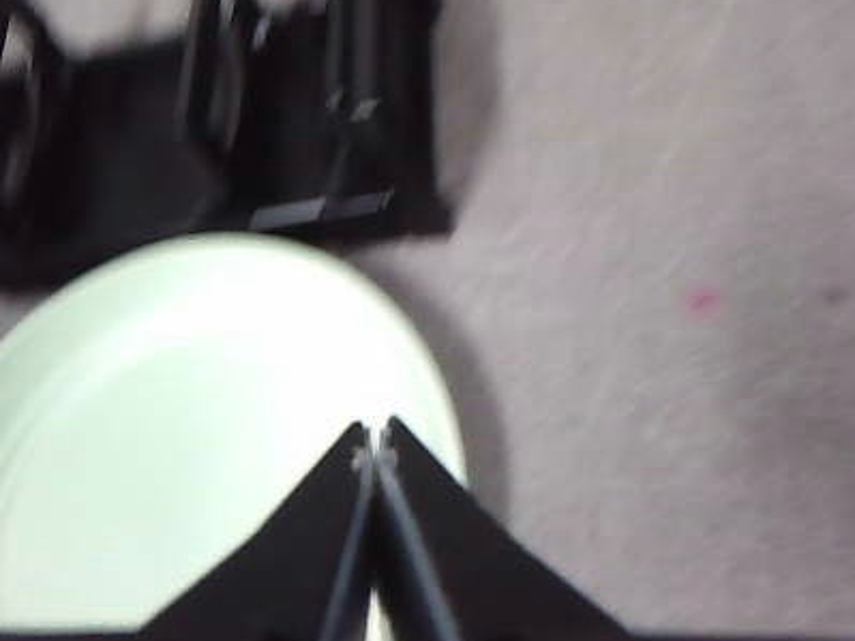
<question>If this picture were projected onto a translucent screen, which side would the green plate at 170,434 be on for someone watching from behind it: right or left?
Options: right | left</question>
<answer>right</answer>
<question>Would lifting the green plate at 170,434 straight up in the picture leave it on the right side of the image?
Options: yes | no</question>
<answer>no</answer>
